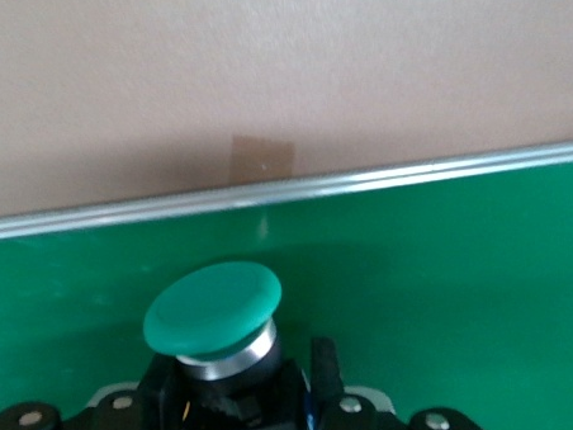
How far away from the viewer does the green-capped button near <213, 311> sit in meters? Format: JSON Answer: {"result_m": 0.135}
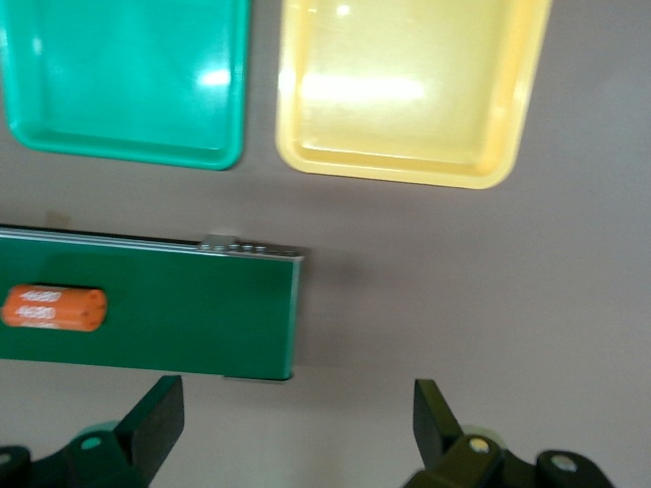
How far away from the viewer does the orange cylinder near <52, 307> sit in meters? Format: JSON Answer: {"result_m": 0.388}
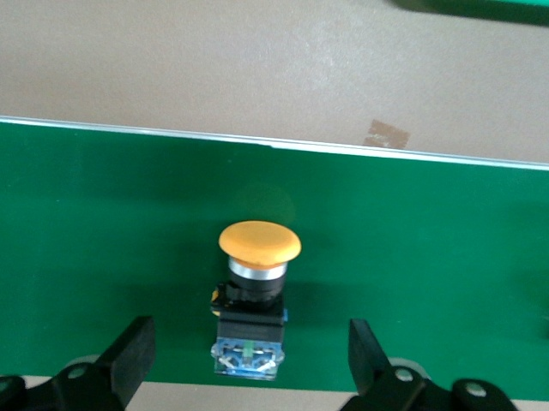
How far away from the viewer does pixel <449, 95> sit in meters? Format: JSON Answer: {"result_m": 0.225}
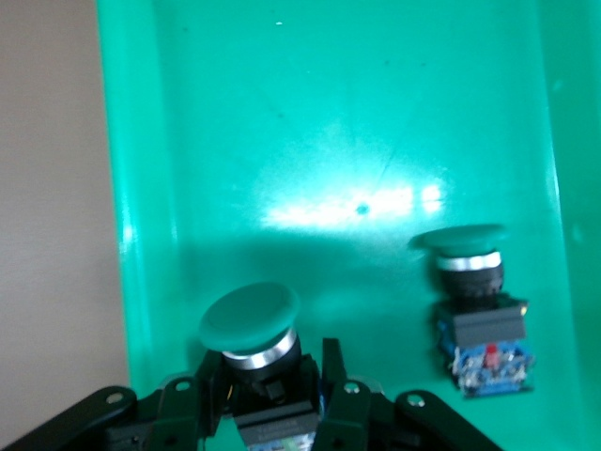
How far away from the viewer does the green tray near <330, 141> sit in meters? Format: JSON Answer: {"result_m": 0.200}
